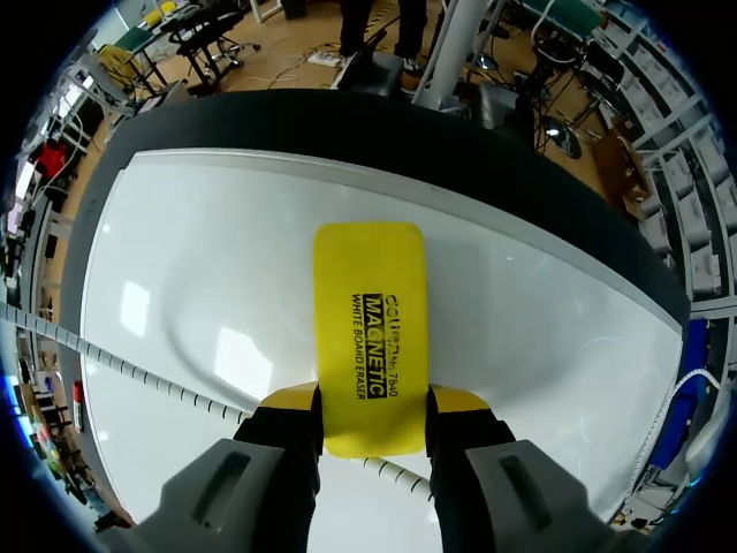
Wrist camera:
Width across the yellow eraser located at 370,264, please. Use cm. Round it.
4 centimetres, roughly.
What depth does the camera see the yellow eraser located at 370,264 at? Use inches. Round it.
4 inches or so.
